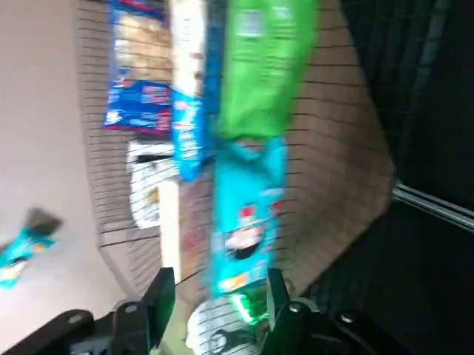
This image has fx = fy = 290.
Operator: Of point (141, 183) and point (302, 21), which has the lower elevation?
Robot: Point (141, 183).
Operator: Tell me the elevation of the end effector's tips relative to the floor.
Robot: 42.0cm.
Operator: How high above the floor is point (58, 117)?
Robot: 0.0cm.
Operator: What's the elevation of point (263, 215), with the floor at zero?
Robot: 37.8cm.
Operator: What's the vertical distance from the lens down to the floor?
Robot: 53.9cm.
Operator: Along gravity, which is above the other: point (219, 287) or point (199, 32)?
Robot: Point (219, 287).
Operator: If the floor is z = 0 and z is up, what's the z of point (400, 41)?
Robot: 8.7cm.
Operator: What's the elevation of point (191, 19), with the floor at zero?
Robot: 19.4cm.
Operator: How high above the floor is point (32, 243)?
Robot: 4.1cm.
